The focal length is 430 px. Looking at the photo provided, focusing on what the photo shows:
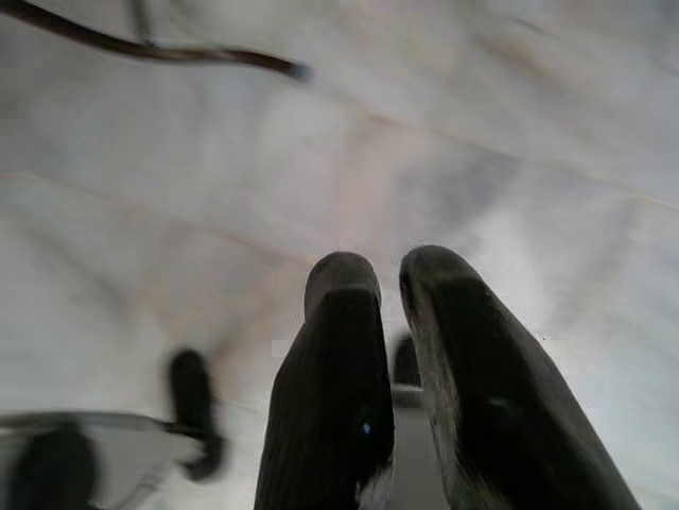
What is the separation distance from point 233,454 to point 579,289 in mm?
556

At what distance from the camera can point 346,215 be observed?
2.146 ft

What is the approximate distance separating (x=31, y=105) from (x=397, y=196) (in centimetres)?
75.2

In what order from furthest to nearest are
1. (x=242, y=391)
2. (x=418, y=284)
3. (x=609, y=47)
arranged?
(x=609, y=47), (x=242, y=391), (x=418, y=284)

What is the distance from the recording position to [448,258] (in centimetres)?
8.5

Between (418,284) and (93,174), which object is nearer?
(418,284)

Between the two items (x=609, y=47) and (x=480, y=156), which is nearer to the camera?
(x=480, y=156)

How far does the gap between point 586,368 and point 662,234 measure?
21.8 cm

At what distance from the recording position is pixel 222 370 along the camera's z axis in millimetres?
648

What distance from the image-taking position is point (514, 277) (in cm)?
61.9

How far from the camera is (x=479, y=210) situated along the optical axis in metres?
0.634

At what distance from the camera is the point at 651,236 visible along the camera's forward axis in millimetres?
606

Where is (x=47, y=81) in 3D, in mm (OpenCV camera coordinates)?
(-582, -334, 843)

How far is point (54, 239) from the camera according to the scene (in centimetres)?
80.2

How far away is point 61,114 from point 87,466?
2.478 ft

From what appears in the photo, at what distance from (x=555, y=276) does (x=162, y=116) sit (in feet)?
2.394

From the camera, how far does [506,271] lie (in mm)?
621

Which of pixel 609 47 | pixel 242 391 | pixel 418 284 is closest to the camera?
pixel 418 284

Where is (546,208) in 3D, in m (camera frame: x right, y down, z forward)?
(0.301, -0.061, 0.626)

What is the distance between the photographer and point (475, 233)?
63.0cm

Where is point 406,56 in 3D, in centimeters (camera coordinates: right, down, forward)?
(10.9, -32.3, 71.5)

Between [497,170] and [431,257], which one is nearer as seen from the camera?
[431,257]

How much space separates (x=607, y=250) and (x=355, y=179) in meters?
0.377
